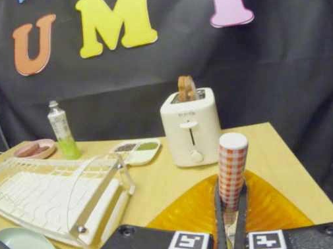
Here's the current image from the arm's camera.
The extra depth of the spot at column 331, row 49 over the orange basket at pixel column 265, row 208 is 49.4 centimeters.
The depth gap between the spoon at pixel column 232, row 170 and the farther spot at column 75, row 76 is 74.4 centimeters.
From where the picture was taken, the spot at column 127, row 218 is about 34.9 centimeters away.
